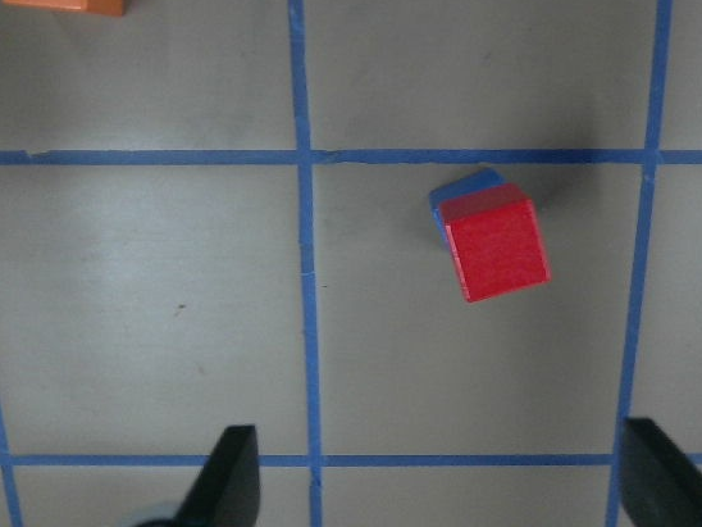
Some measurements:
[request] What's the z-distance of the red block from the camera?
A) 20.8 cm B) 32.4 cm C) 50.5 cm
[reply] B) 32.4 cm
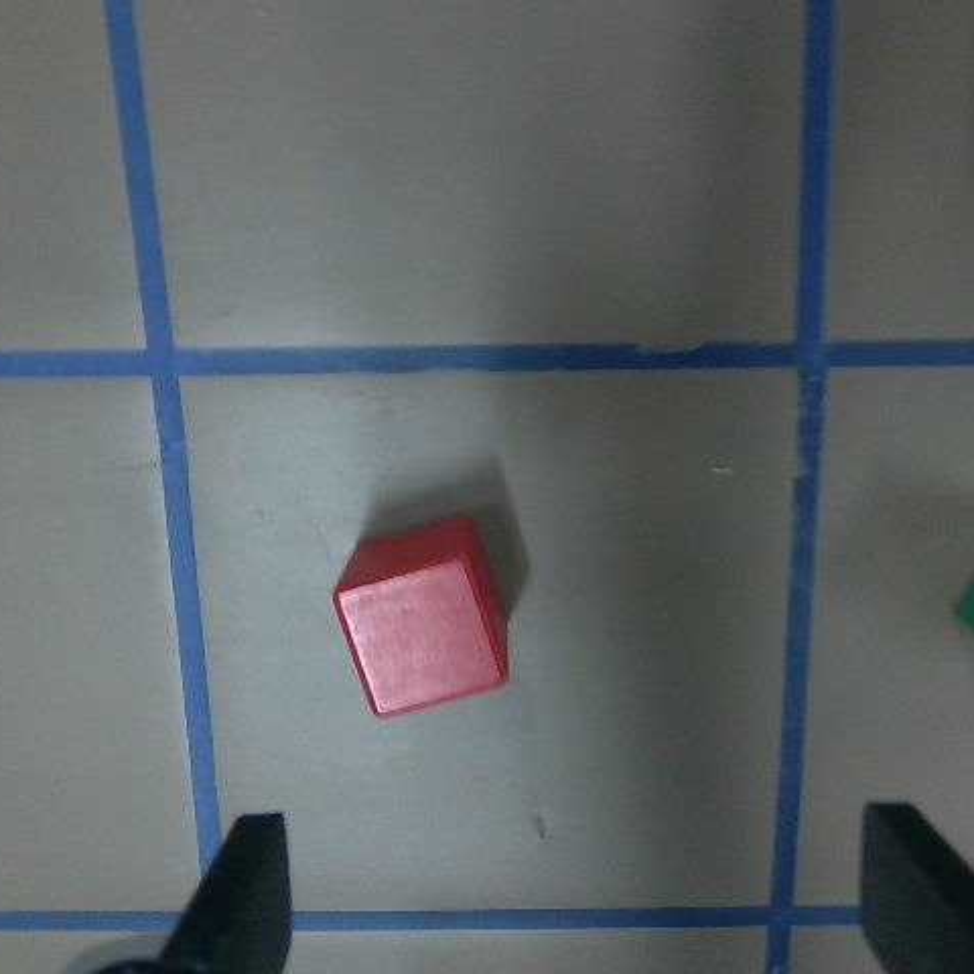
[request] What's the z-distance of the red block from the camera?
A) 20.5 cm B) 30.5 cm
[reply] B) 30.5 cm
